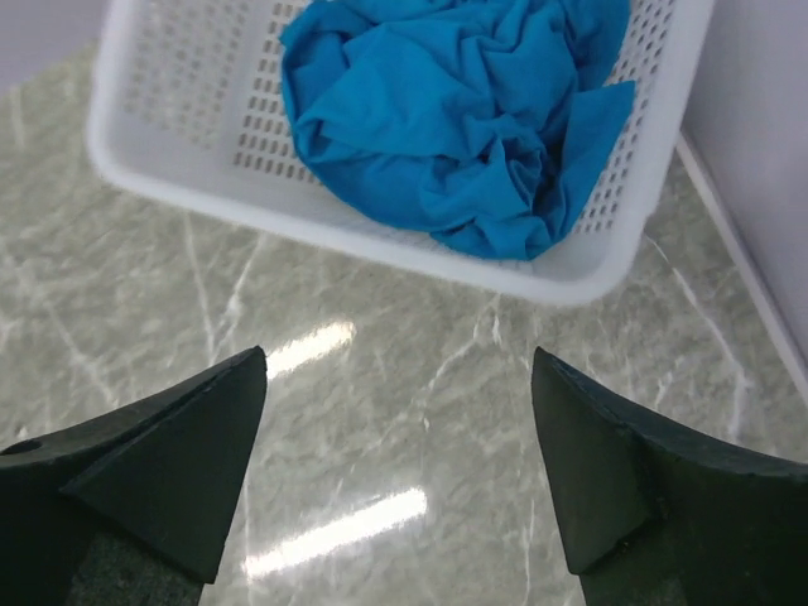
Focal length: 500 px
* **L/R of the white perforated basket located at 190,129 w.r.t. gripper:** Left.
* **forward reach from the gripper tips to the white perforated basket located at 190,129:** 25.4 centimeters.
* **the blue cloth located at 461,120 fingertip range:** 20.9 centimeters.
